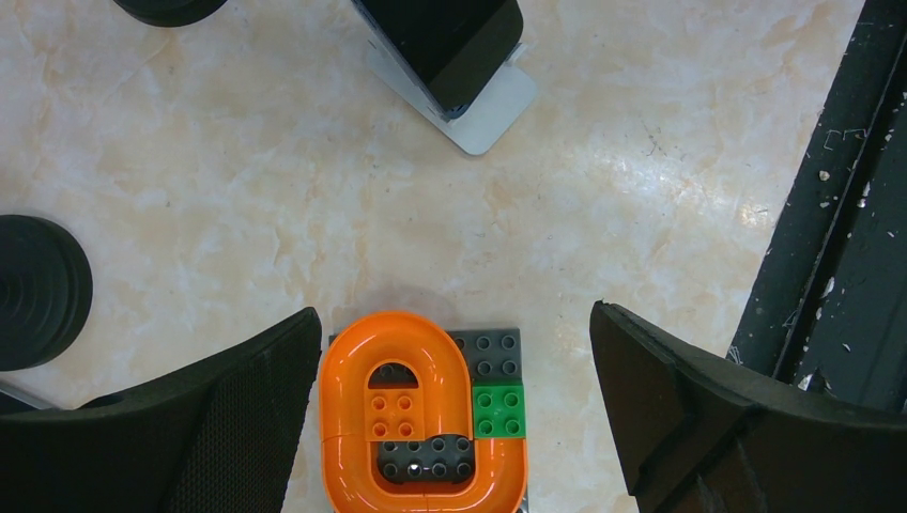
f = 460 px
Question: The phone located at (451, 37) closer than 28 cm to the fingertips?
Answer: Yes.

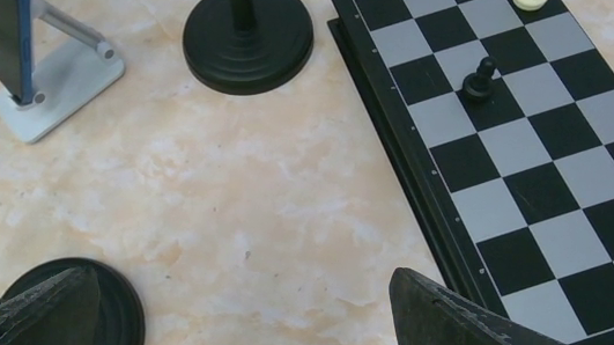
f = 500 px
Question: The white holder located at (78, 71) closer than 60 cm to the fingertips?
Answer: Yes.

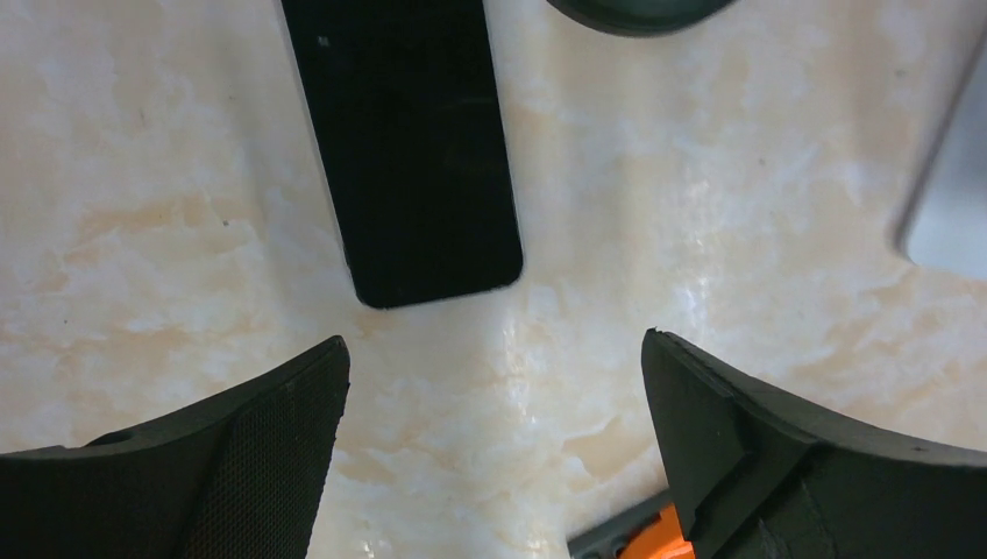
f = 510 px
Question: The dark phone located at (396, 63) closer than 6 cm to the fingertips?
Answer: No.

